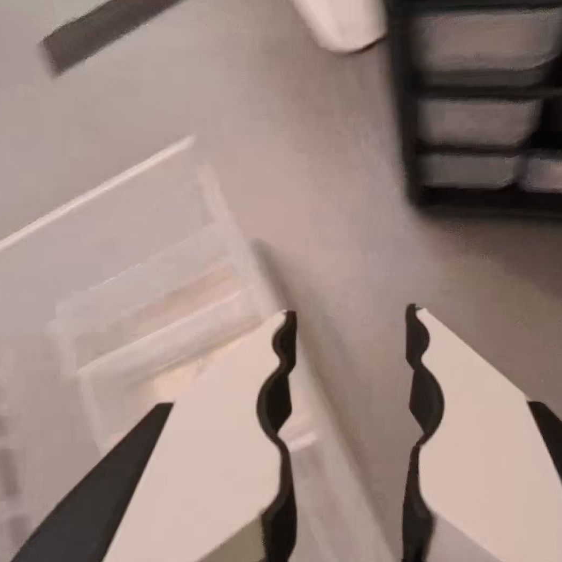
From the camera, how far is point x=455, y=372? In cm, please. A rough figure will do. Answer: 9 cm.
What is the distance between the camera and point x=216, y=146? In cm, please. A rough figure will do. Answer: 40 cm.
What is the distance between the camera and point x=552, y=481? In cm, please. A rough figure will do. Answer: 6 cm.
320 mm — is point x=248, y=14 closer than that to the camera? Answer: No.
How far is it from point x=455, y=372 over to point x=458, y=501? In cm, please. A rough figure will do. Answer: 4 cm.
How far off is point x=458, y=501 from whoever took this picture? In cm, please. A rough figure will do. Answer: 6 cm.
